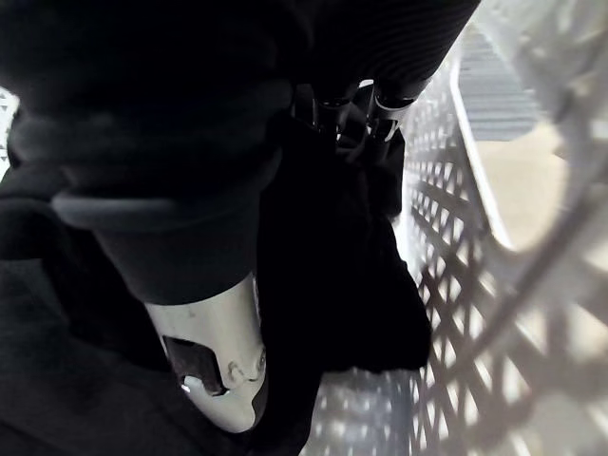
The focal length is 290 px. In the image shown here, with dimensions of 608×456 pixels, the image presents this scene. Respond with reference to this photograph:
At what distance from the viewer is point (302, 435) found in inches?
3.92

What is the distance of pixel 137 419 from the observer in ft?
0.308

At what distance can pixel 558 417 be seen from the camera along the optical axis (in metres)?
0.078

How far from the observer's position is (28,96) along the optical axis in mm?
43

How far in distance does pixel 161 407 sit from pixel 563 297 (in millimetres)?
132

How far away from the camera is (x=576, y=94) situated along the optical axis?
0.110m

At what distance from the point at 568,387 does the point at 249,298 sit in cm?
9.0

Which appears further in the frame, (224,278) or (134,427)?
(134,427)

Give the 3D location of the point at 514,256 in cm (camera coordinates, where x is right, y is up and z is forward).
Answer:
(6.3, -0.5, 8.2)

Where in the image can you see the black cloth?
(351, 267)

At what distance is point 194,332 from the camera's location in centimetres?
6.5

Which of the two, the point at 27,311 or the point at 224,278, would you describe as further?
the point at 27,311

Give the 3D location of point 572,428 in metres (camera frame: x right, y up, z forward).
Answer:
(0.073, -0.050, 0.073)

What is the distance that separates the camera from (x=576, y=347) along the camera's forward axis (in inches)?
3.07

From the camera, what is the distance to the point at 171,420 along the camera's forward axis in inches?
3.74

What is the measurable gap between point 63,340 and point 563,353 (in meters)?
0.153
